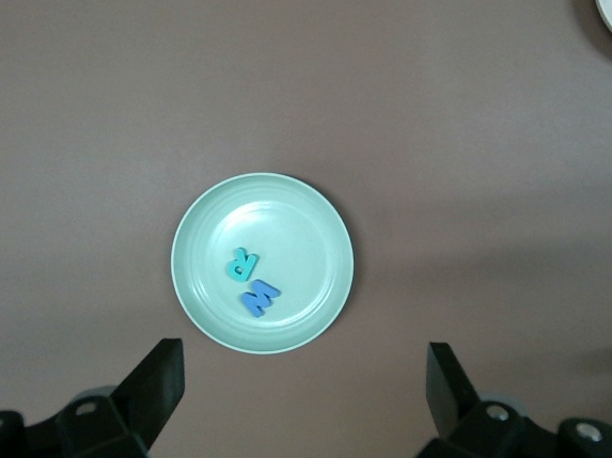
Q1. Can I get the width of the mint green plate? Tell me briefly.
A1. Looks like 19.9 cm.

